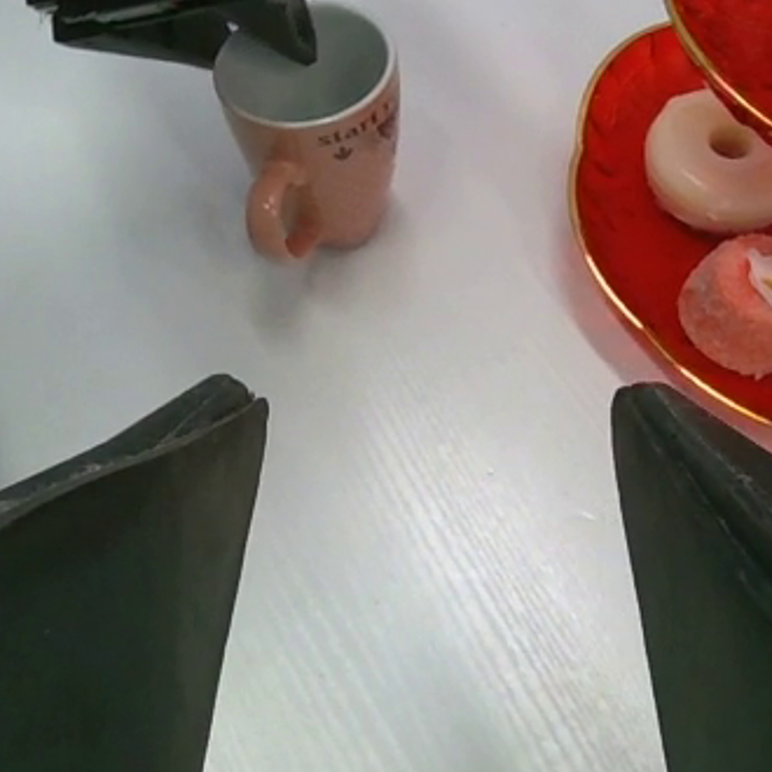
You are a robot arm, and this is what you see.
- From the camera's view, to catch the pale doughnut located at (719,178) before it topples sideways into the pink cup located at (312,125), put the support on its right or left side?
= left
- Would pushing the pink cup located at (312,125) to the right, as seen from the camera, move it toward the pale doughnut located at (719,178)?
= yes
